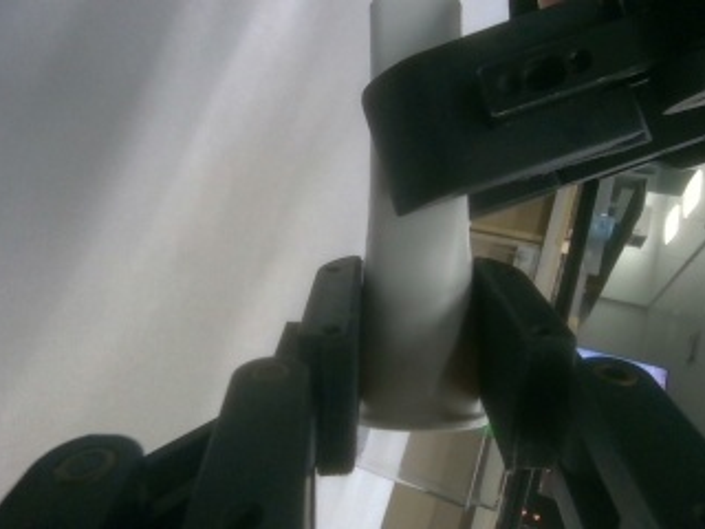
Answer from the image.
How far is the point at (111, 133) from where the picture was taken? 11.7 centimeters, roughly.
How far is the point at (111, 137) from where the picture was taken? 11.7 centimeters, roughly.
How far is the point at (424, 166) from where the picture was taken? 6.2 centimeters, roughly.
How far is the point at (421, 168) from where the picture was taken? 6.2 centimeters, roughly.
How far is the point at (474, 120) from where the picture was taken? 6.0 centimeters, roughly.
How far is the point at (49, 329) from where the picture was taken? 11.4 centimeters, roughly.
